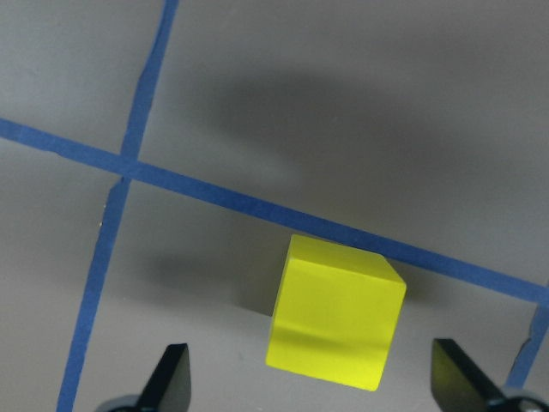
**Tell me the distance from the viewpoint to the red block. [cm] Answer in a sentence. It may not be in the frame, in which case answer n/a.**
n/a

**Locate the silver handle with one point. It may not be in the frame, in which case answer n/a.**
n/a

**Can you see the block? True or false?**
true

